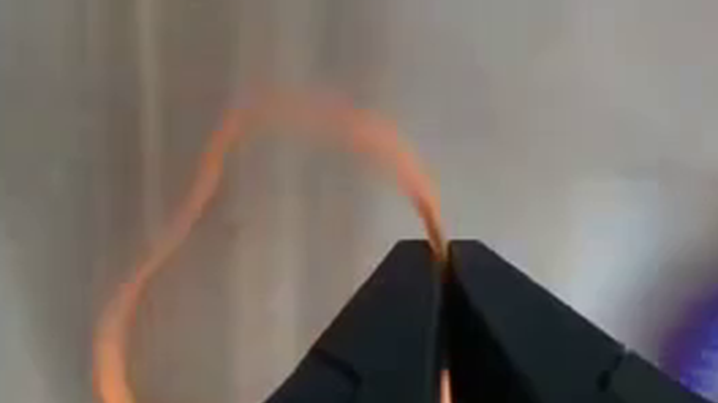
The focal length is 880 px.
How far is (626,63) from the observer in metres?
0.14

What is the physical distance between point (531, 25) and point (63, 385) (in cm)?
9.0

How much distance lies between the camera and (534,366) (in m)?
0.07

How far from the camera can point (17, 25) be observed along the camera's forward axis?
0.12 meters

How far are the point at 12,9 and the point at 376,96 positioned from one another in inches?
2.09

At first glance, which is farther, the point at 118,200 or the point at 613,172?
the point at 613,172

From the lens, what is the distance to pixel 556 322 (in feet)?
0.27

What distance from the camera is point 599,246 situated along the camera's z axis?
153 mm

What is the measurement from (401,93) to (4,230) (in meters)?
0.06

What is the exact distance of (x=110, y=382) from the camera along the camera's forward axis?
0.14m

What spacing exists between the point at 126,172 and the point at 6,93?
1.9 cm

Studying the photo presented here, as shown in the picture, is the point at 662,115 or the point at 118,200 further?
the point at 662,115

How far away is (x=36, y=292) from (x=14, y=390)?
15 millimetres

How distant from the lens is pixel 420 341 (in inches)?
3.05

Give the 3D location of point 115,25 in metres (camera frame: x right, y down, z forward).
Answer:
(-0.034, -0.024, 0.121)

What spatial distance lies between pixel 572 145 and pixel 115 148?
73 mm

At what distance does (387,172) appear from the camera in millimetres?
138

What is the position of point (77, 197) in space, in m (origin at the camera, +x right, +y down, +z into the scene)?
(-0.040, -0.001, 0.126)

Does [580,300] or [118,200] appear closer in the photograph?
[118,200]

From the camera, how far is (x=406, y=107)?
0.447 feet

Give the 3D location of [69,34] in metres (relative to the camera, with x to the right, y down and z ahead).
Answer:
(-0.040, -0.023, 0.120)
